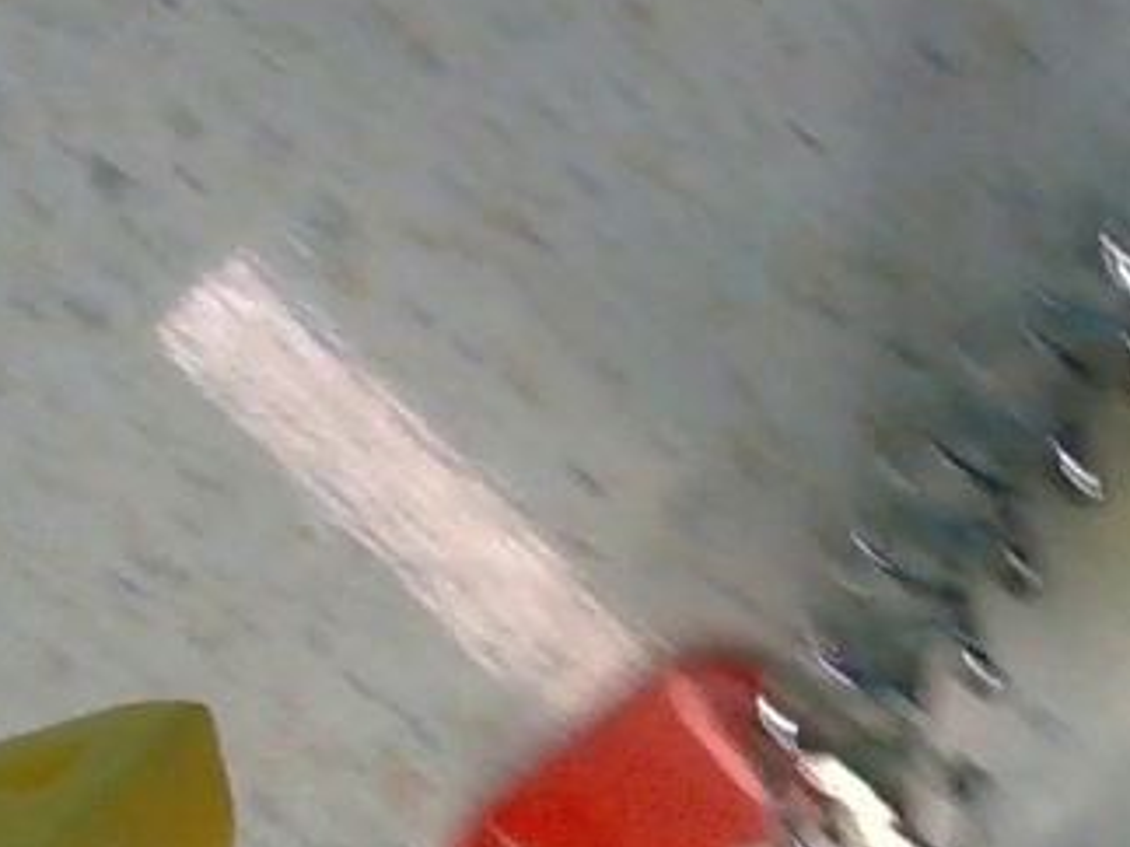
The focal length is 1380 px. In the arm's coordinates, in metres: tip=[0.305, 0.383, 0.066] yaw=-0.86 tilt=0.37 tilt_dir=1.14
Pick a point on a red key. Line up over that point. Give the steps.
Red key: at (610, 817)
Spot straight below the gripper: (810, 526)
Offset right in the picture ≈ -0.022 m
Offset up in the picture ≈ -0.034 m
Picture right, in the arm's axes = (cos(yaw), sin(yaw)) = (cos(-0.86), sin(-0.86)) = (0.652, -0.758)
Picture up, in the arm's axes = (-sin(yaw), cos(yaw)) = (0.758, 0.652)
Move = offset right × picture right + offset up × picture up = -0.022 × (0.652, -0.758) + (-0.034) × (0.758, 0.652) = (-0.040, -0.005) m
Target = tip + move = (0.305, 0.383) + (-0.040, -0.005) = (0.265, 0.378) m
Distance to move = √((-0.040)² + (-0.005)²) = 0.040 m
Lined up to begin with (within 0.02 m)? 0.040 ≥ 0.02, so no
